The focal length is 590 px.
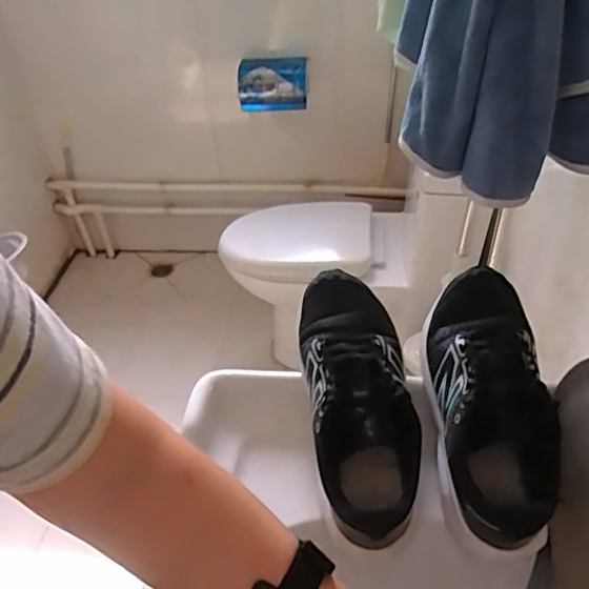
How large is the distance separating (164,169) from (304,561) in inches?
82.76

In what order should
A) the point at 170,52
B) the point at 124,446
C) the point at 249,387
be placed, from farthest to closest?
the point at 170,52 > the point at 249,387 > the point at 124,446

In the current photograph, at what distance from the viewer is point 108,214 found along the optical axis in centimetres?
228.5

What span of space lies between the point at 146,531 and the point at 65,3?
217.4cm

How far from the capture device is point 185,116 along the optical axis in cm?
228.0

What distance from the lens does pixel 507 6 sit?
406mm

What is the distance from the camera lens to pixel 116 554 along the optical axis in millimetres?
348

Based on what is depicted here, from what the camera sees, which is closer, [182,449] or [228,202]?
[182,449]

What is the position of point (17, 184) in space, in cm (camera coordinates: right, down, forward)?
(-103.0, -40.9, 218.1)

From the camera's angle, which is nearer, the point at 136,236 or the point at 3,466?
the point at 3,466

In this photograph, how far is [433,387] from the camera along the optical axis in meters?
0.57

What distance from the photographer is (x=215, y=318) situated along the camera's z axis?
7.482 feet

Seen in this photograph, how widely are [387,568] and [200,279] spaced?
6.140 ft

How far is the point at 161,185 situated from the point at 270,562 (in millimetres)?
2069

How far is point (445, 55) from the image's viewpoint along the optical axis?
44.2cm

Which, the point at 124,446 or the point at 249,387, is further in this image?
the point at 249,387

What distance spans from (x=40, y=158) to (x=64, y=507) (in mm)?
2126

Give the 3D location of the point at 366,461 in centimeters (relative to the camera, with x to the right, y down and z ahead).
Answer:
(6.7, 15.6, 54.9)

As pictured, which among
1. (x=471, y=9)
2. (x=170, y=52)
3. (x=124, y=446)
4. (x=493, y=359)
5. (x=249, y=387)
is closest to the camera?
(x=124, y=446)

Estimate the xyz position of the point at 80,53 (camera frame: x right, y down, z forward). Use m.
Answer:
(-0.778, -0.877, 2.132)

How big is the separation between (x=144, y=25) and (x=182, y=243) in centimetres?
80.6

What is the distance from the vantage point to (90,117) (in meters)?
2.20

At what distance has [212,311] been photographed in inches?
90.39
